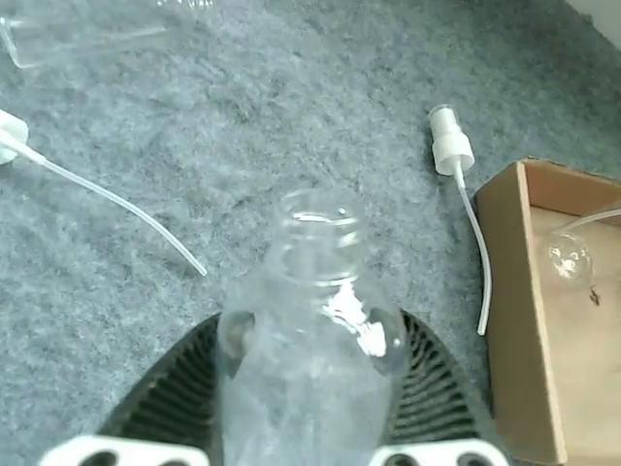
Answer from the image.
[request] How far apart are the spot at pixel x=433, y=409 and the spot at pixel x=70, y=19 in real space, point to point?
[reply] 269 mm
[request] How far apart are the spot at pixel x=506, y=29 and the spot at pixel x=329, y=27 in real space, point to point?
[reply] 152 mm
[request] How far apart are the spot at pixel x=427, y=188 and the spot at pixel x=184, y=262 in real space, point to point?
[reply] 149 mm
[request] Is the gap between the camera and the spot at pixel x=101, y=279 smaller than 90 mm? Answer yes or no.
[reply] No
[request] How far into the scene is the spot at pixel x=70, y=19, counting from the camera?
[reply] 241 mm
